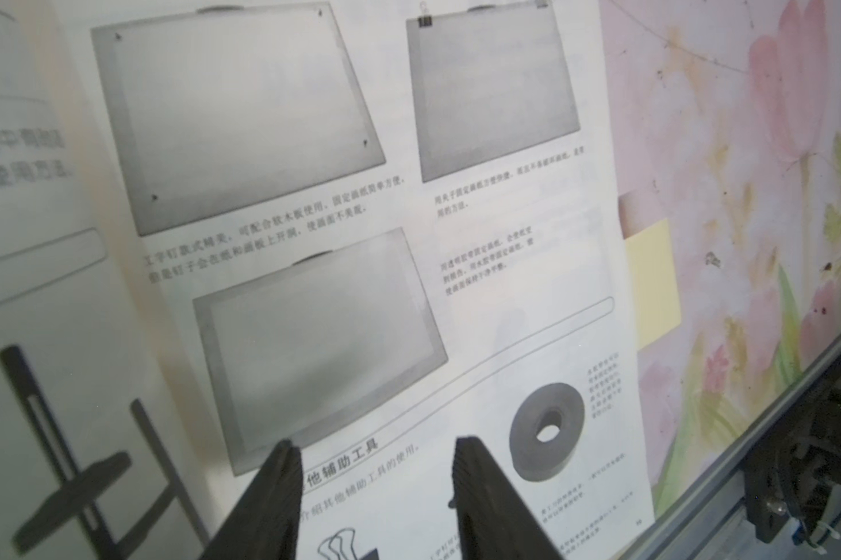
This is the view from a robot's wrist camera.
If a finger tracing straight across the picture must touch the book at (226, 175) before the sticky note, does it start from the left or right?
left

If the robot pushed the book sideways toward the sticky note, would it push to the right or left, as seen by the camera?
right

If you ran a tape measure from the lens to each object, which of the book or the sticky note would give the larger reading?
the sticky note

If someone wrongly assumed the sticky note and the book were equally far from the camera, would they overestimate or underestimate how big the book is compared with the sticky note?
overestimate

